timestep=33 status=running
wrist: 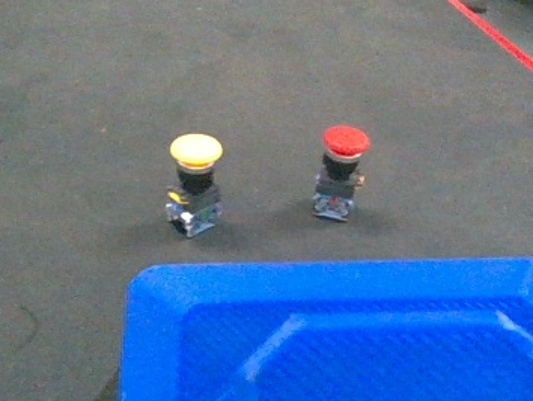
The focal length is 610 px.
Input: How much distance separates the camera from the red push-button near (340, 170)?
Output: 0.522 m
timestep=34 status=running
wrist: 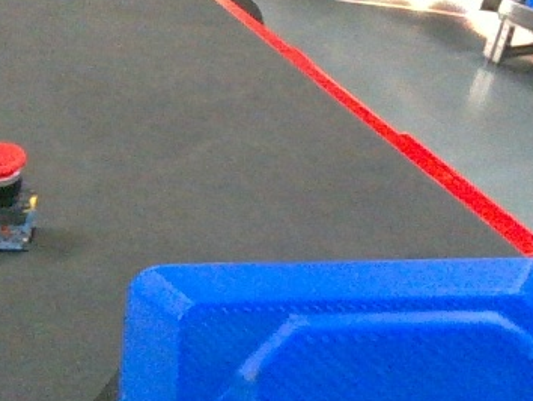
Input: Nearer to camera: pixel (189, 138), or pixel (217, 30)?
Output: Pixel (189, 138)
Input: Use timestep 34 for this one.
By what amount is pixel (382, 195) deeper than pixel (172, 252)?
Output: 0.108 m
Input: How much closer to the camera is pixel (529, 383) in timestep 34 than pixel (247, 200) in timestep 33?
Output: 0.505 m
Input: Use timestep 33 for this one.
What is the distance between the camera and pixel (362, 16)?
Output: 1.079 m
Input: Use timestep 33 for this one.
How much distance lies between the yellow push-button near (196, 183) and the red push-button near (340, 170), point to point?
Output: 0.125 m
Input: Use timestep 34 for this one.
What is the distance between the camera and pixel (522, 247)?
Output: 0.547 m
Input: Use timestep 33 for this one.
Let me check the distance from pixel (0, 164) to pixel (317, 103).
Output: 0.376 m
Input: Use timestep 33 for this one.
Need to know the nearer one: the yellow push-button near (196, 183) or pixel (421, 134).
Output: The yellow push-button near (196, 183)
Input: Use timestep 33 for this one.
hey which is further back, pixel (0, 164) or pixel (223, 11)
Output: Pixel (223, 11)
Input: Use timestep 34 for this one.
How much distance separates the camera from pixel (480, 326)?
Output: 0.060 m
